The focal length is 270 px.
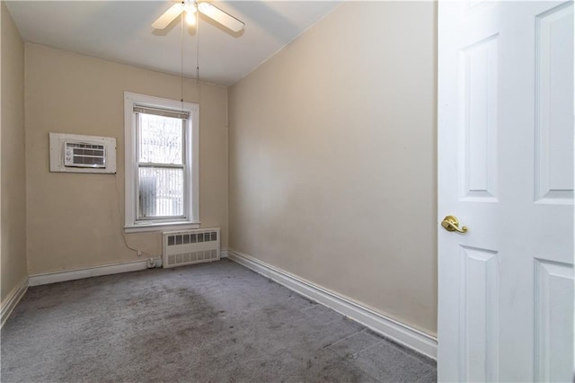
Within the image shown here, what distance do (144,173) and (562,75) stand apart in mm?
4106

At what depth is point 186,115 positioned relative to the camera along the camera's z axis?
4078 millimetres

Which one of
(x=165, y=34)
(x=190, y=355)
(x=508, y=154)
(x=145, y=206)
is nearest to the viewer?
(x=508, y=154)

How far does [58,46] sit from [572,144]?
14.7ft

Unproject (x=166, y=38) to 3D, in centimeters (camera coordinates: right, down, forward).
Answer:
(-130, -165, 295)

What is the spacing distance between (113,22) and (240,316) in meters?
3.02

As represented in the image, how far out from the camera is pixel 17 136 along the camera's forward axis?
273cm

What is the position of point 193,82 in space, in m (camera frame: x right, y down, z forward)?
(-1.40, -1.63, 4.09)

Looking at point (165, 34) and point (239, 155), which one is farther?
point (239, 155)

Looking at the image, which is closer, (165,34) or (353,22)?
(353,22)

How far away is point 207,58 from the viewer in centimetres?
342

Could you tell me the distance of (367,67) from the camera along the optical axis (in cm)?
213

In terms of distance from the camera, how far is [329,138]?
2.47 m

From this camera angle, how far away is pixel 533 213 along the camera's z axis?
3.50ft

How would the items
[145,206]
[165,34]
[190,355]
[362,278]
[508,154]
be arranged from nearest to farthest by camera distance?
[508,154], [190,355], [362,278], [165,34], [145,206]

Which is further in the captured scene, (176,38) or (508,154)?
(176,38)

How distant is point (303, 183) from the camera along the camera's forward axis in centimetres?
282

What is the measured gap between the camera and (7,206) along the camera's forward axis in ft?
7.90

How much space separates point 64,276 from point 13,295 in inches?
29.9

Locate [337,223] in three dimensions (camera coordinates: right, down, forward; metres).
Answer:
(0.44, 0.28, 2.42)

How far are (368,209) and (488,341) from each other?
1.10 metres

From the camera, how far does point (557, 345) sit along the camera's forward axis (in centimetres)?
102

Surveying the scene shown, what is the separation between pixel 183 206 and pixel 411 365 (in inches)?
137
